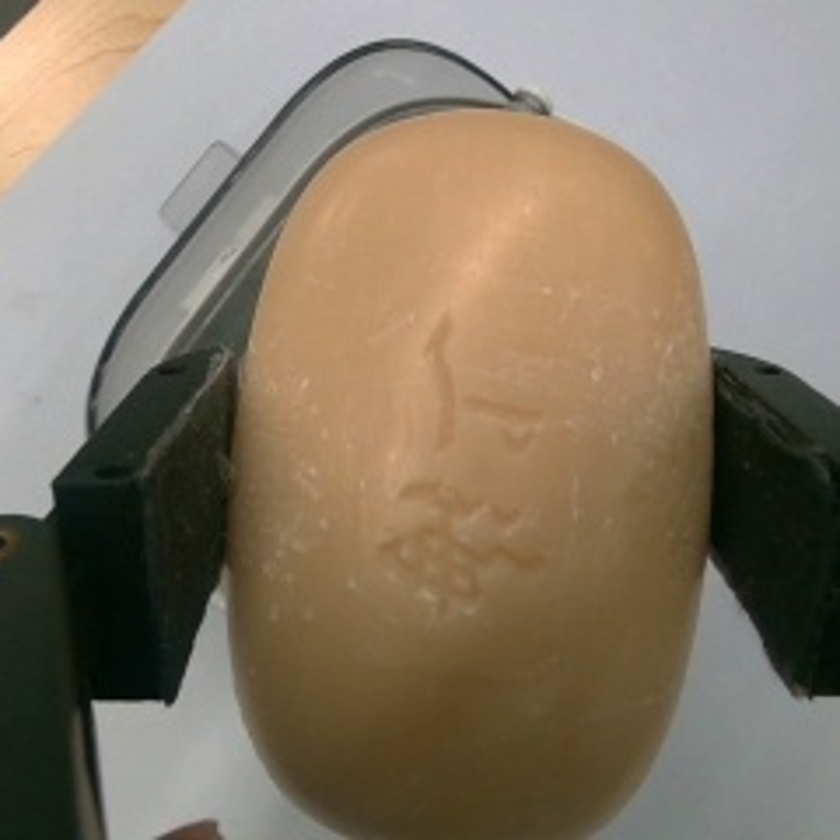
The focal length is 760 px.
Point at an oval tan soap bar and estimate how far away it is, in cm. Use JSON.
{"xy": [470, 435], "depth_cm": 7.9}
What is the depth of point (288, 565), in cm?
8.3
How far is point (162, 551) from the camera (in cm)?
7.7
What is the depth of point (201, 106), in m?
0.232
